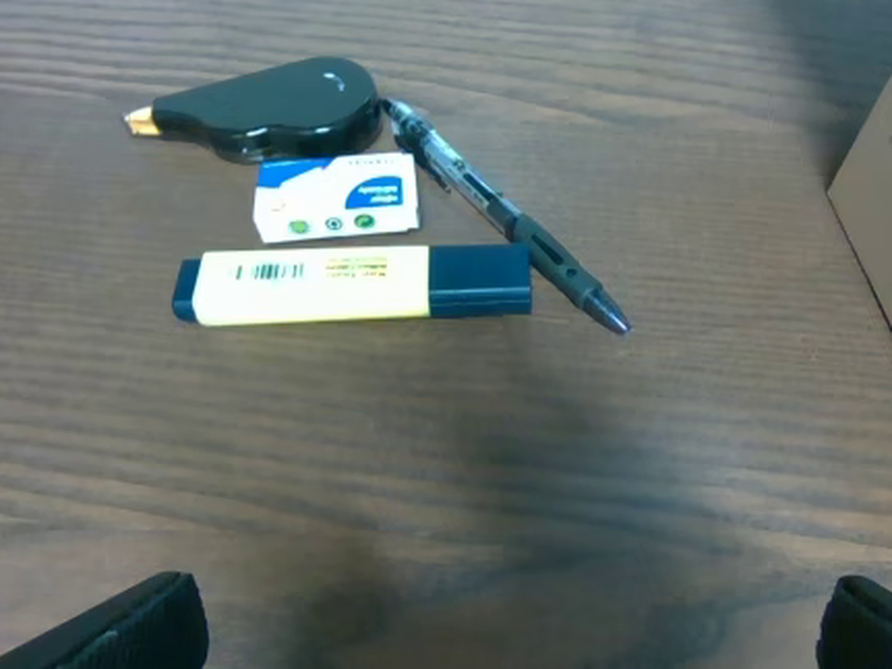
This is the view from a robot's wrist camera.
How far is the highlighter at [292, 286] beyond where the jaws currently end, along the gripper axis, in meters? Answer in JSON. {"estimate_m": 0.13}
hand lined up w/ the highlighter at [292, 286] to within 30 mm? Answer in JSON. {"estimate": false}
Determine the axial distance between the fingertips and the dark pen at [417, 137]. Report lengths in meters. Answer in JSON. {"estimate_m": 0.20}
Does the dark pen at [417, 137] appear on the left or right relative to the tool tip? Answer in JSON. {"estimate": "left"}
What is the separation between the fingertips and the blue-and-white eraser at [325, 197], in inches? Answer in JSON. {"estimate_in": 7}
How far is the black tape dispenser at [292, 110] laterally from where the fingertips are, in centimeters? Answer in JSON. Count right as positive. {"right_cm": -8}
